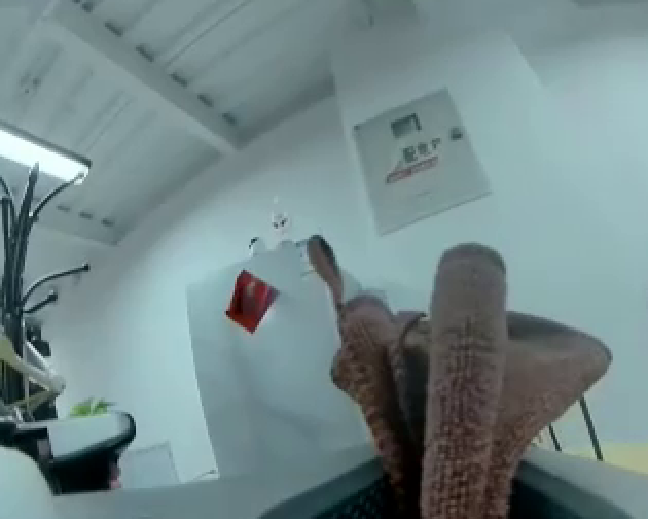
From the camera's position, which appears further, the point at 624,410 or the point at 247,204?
the point at 247,204

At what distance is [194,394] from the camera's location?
191.8 centimetres

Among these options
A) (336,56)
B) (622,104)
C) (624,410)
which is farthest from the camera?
(336,56)

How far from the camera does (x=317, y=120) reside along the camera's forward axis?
1865 millimetres

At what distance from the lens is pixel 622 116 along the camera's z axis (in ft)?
3.006

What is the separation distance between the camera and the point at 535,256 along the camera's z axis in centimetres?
86.9

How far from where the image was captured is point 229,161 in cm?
222.1

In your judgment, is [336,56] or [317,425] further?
[336,56]

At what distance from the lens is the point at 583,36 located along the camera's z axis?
1.100 metres

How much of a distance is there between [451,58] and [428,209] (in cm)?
78.5

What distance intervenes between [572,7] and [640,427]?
2.265 meters

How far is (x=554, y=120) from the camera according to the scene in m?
0.927

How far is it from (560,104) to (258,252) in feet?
4.866

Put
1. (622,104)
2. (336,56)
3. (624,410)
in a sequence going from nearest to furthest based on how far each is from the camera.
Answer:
(624,410)
(622,104)
(336,56)

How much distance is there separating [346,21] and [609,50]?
1.473 metres

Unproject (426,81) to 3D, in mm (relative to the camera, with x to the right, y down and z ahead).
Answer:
(411, -829, 1280)

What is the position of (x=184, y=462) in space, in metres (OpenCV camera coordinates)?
(-1.005, 1.254, 1.884)

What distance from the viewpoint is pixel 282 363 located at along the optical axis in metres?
0.909

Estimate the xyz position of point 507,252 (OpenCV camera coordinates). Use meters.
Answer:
(0.613, -0.034, 0.929)

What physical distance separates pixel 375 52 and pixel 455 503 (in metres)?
1.849

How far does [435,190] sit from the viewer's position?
1129mm

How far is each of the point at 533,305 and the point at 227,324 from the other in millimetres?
995

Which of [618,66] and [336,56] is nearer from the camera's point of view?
[618,66]
